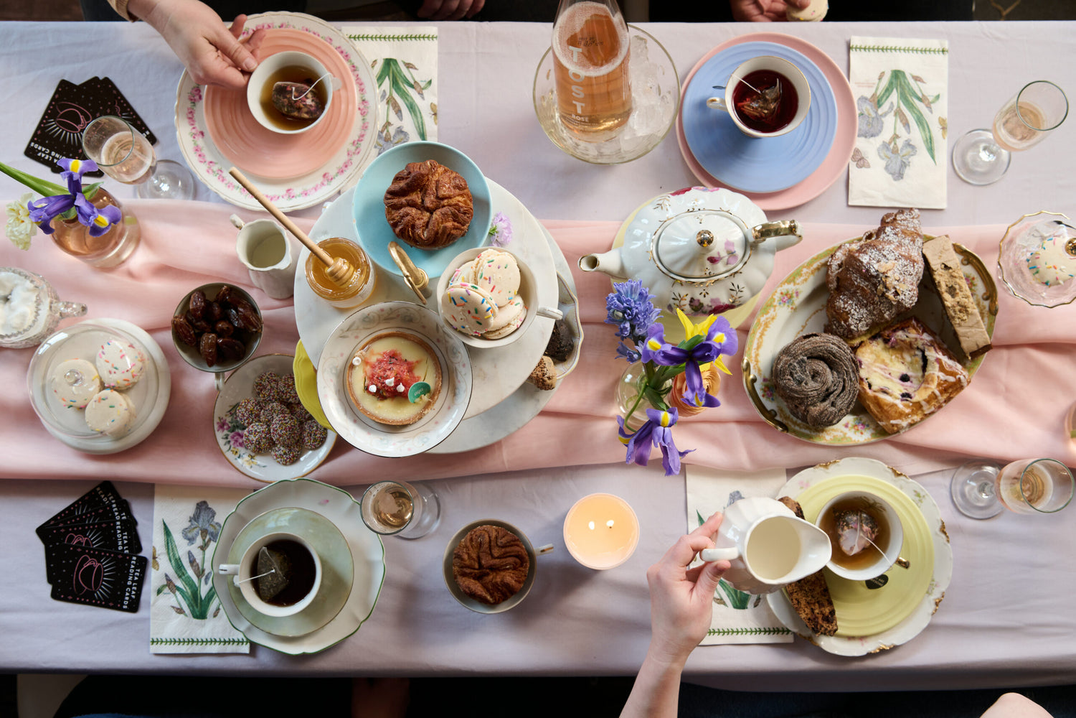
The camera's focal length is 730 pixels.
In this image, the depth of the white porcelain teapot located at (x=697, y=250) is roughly 68.3 cm.
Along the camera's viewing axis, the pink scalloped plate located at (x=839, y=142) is 85.0 cm out.
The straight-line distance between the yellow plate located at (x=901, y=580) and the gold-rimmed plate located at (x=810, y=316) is 30.8 cm.
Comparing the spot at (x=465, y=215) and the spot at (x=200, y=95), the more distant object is the spot at (x=200, y=95).
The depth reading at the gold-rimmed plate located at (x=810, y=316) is 82.9 cm.
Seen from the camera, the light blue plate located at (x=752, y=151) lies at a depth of 83.8 cm.
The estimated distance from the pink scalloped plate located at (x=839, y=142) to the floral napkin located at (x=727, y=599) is 53.8 cm.
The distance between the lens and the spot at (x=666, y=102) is 83.7 cm.
